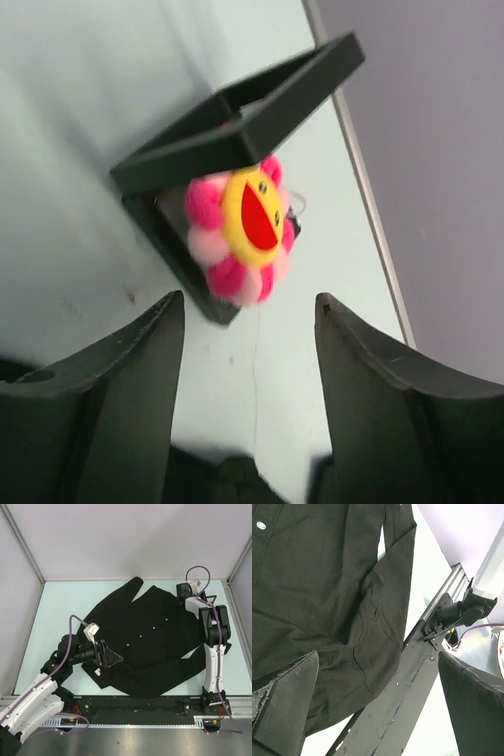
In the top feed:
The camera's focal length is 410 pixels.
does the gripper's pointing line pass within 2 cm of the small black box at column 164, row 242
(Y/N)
N

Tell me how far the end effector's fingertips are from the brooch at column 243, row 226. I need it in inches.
About 1.1 in.

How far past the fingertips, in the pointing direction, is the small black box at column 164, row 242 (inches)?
0.8 in from the fingertips.

